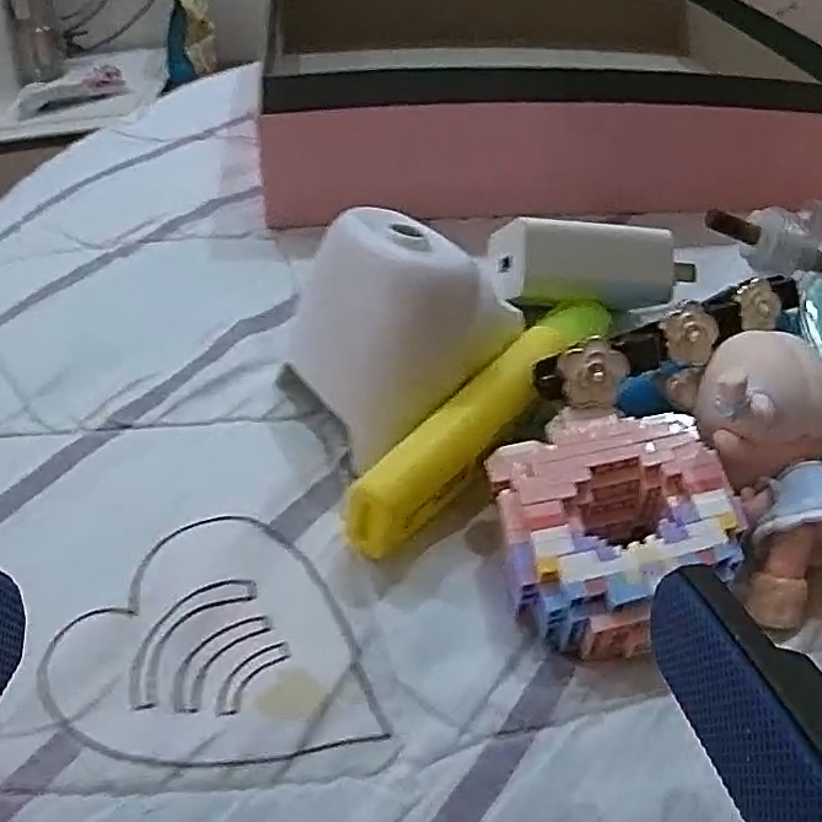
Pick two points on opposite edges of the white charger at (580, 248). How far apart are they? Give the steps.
Actual span ≈ 2.2 cm
Endpoints: (577, 299), (583, 221)
Span in pixels = sqrt((583 - 577)^2 + (299 - 221)^2) = 78 px
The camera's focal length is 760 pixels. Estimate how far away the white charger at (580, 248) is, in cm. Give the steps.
Distance from the camera = focal length * actual span / span in pixels = 760 * 2.2 / 78 = 21.4 cm
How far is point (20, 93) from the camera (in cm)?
122.7
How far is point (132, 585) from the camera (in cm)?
15.6
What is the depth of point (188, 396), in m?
0.204
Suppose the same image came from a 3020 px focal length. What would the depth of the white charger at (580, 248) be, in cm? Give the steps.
Distance from the camera = focal length * actual span / span in pixels = 3020 * 2.2 / 78 = 85.2 cm
